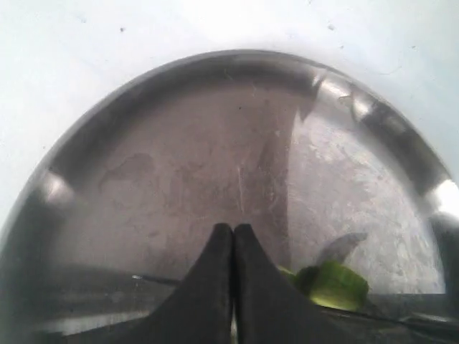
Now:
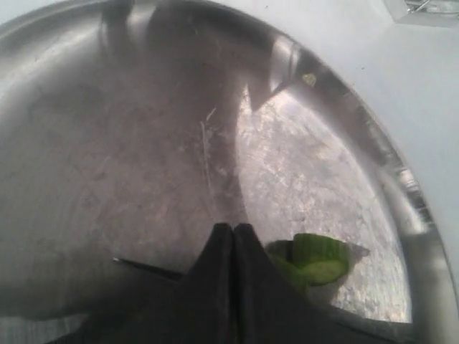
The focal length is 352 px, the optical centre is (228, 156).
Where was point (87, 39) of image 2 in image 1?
[148, 70]
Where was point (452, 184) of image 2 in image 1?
out of view
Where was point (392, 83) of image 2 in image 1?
[444, 58]
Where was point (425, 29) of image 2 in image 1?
out of view
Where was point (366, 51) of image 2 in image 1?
[413, 29]
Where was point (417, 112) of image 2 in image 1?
out of view
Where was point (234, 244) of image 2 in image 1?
on the gripper
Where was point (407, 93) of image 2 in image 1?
out of view
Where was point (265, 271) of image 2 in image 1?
on the gripper
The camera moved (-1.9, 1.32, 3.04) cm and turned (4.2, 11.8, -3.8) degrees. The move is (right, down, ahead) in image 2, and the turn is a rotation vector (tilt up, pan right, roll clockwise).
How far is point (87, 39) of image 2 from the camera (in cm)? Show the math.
In image 1: (148, 70)
Lens distortion: small
Without the rotation = (148, 70) rotated by (-4.2, -11.8, 3.8) degrees = (74, 84)
Disparity in y = 84 - 39 = 45 px
Pixels from centre = 84 - 156 = -72 px
Depth = (focal length * move down - pixels from centre * move ahead) / disparity = (352 * 1.32 - (-72) * 3.04) / 45 = (464.64 - (-218.88)) / 45 = 683.52 / 45 = 15.2 cm
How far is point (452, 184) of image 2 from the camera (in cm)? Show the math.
In image 1: out of view, so can't triangulate
Depth by eye ~ 28.2 cm
